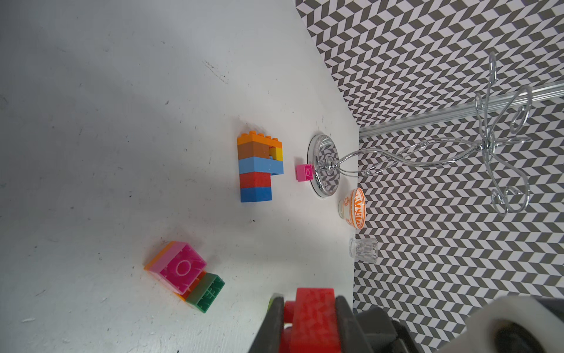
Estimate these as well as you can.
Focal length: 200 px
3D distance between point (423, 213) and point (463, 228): 120 mm
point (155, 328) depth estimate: 195 mm
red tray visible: no
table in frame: yes
